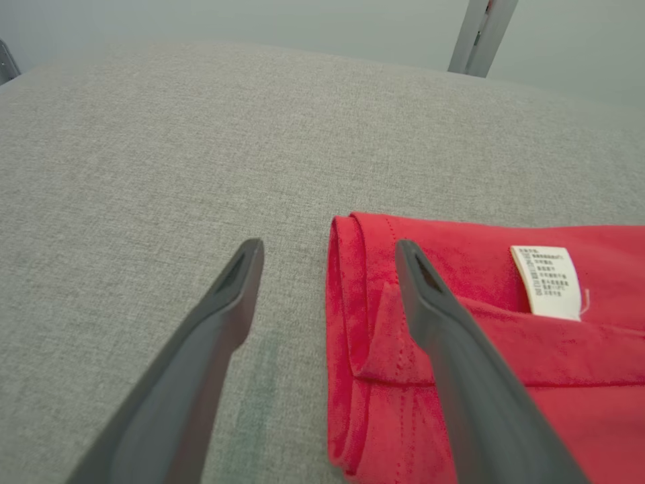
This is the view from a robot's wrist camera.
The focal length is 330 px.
**Question:** Which is at a greater distance from the camera, pixel 135,45 or pixel 68,364?
**Answer:** Pixel 135,45.

**Question:** Estimate how far from the lens pixel 221,285 is.
**Answer:** Approx. 86 mm.

**Question:** Tell me whether pixel 230,97 is closer to the camera than pixel 533,295. True or false?
**Answer:** False.

